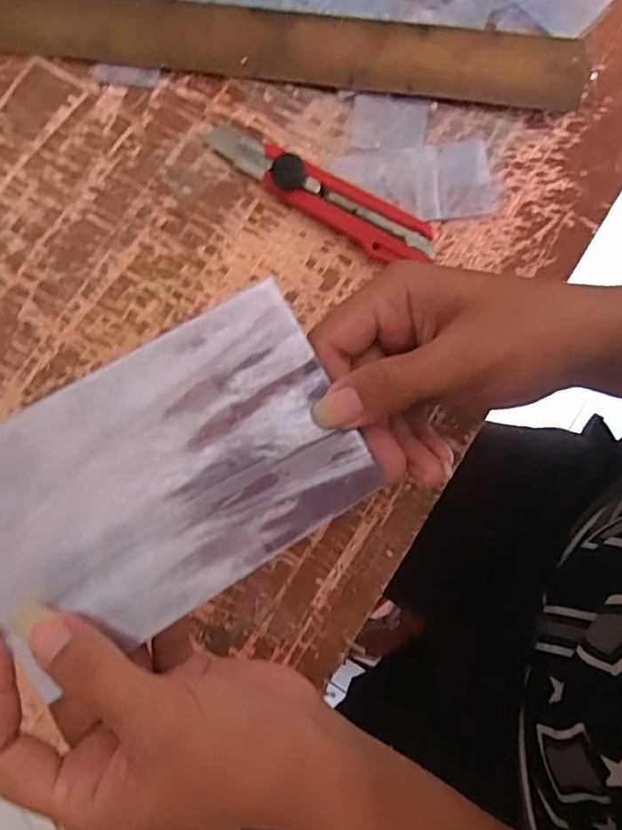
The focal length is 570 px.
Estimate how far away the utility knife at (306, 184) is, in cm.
36.0
